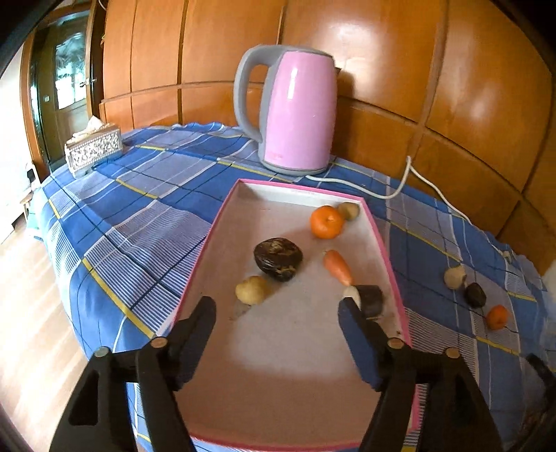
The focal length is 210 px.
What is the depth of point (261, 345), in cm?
16.0
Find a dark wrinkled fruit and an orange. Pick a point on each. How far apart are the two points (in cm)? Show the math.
Dark wrinkled fruit: pixel (278, 256), depth ≈ 20.0 cm
Orange: pixel (327, 222), depth ≈ 24.4 cm
Offset in the image plane ≈ 6.8 cm
Depth offset = 24.4 - 20.0 = 4.4 cm
Distance = √(offset in the image plane² + depth offset²) = √(6.8² + 4.4²) = 8.1 cm
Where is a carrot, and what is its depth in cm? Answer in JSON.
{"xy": [333, 261], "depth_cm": 21.4}
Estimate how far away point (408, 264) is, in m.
0.26
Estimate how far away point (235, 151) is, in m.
0.46
